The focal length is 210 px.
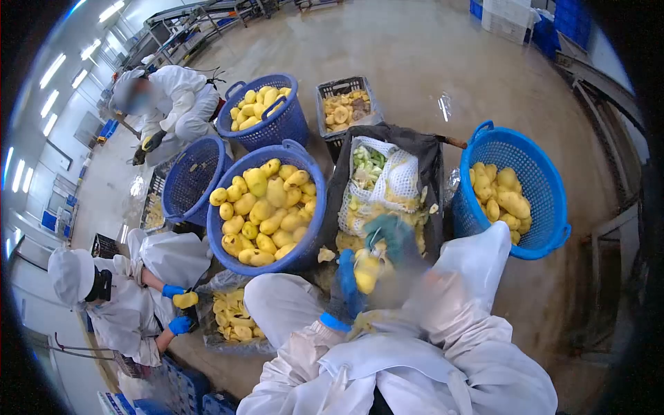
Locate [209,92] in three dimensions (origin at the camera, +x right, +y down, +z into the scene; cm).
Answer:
(-76.5, -74.5, 100.9)

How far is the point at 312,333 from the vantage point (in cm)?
32.6

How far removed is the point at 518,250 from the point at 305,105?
4.730 ft

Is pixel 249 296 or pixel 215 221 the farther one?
pixel 215 221

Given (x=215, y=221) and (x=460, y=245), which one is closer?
(x=460, y=245)

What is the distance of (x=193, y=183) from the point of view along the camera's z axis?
3.355 feet

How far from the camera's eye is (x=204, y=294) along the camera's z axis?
75.1 cm

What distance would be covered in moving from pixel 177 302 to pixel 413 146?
1.01 m

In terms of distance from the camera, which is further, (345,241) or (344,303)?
(345,241)

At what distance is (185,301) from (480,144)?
3.913 ft

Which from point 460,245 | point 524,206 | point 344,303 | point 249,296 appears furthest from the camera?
point 524,206

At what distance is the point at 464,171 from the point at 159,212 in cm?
156.5

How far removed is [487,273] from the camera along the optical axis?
0.35 m

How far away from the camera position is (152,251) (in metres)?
0.62

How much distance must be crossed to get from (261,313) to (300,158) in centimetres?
48.5

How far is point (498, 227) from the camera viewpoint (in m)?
0.35

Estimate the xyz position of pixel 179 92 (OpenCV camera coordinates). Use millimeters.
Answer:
(-824, -643, 788)

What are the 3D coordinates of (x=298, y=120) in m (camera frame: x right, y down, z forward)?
(-0.166, -0.451, 0.971)

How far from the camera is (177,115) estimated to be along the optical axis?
0.82 m

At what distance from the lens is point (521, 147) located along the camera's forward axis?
1.712 ft

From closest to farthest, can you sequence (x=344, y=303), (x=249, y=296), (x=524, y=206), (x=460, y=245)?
1. (x=344, y=303)
2. (x=460, y=245)
3. (x=249, y=296)
4. (x=524, y=206)

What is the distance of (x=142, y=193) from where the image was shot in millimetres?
1488

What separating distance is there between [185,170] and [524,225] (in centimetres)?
159.7
